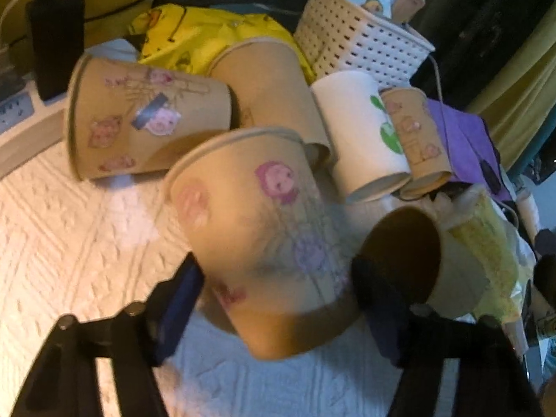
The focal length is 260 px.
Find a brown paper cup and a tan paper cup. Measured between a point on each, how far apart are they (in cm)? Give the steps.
Brown paper cup: pixel (132, 117), depth ≈ 10.5 cm
Tan paper cup: pixel (243, 194), depth ≈ 9.1 cm
Gap across the image ≈ 6.5 cm
Depth gap = 10.5 - 9.1 = 1.4 cm
Total distance = sqrt(gap across the image^2 + depth gap^2) = sqrt(6.5^2 + 1.4^2) = 6.6 cm
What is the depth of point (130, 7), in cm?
15.0
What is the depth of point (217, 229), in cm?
9.2
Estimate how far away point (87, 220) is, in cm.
11.8
